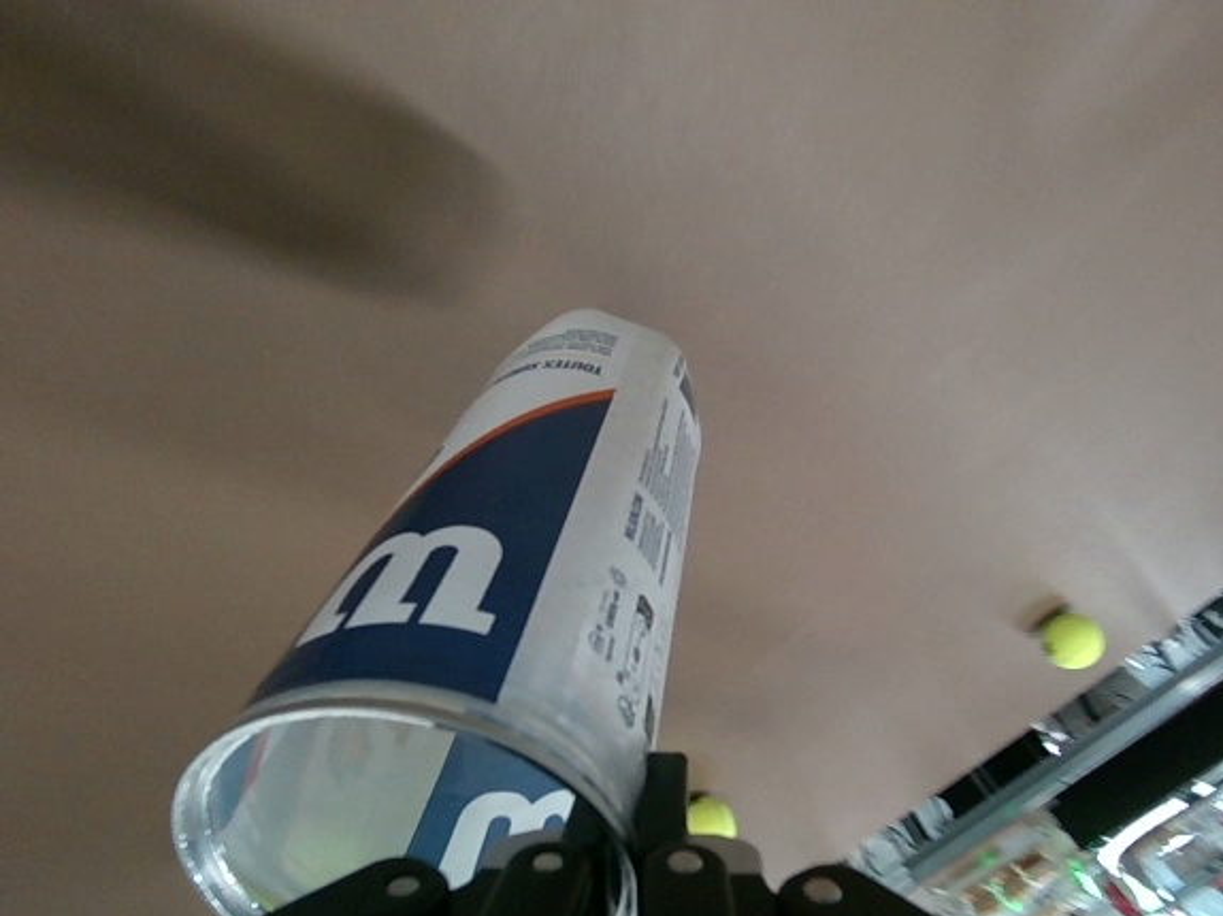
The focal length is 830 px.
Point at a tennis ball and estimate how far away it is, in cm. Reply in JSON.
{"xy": [1072, 638], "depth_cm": 98.3}
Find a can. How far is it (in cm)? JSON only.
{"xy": [471, 687], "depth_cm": 12.2}
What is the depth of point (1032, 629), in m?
1.016
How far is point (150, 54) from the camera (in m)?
0.263
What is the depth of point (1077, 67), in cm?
42.3
